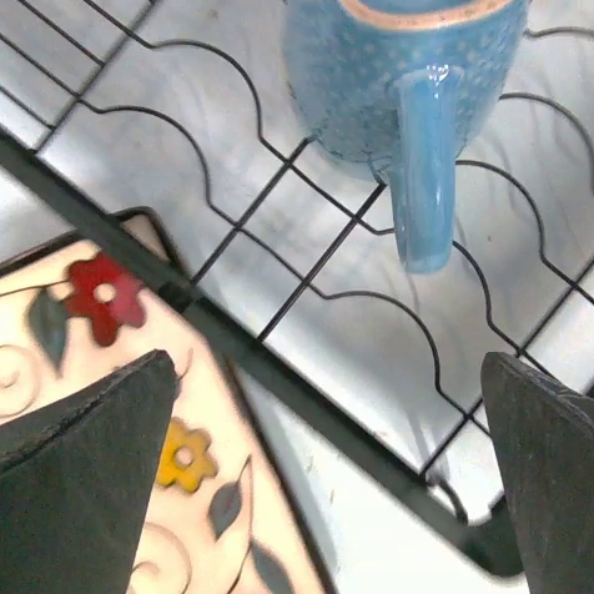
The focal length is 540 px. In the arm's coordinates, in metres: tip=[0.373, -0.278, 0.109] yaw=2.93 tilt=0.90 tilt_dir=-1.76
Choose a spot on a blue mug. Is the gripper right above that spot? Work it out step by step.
Blue mug: pixel (399, 63)
Where the gripper would land: (330, 347)
Gap right in the image ~ 0.020 m
Gap up in the image ~ 0.076 m
Image right, in the arm's axes = (cos(yaw), sin(yaw)) = (cos(2.93), sin(2.93)) = (-0.978, 0.210)
Image up, in the arm's axes = (-sin(yaw), cos(yaw)) = (-0.210, -0.978)
Move = gap right * image right + gap up * image up = 0.020 * (-0.978, 0.210) + 0.076 * (-0.210, -0.978) = (-0.036, -0.070) m
Goal = tip + move = (0.373, -0.278) + (-0.036, -0.070) = (0.337, -0.348) m
Length of the move = sqrt((-0.036)**2 + (-0.070)**2) = 0.079 m
Lined up (within 0.02 m)? 0.079 >= 0.02, so no
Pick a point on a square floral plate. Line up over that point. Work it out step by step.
Square floral plate: pixel (25, 333)
Where the gripper would land: (330, 347)
Gap right in the image ~ -0.138 m
Gap up in the image ~ 0.005 m
Image right, in the arm's axes = (cos(yaw), sin(yaw)) = (cos(2.93), sin(2.93)) = (-0.978, 0.210)
Image up, in the arm's axes = (-sin(yaw), cos(yaw)) = (-0.210, -0.978)
Move = gap right * image right + gap up * image up = -0.138 * (-0.978, 0.210) + 0.005 * (-0.210, -0.978) = (0.134, -0.034) m
Goal = tip + move = (0.373, -0.278) + (0.134, -0.034) = (0.507, -0.312) m
Length of the move = sqrt(0.134**2 + (-0.034)**2) = 0.138 m
Lined up already (within 0.02 m)? 0.138 >= 0.02, so no
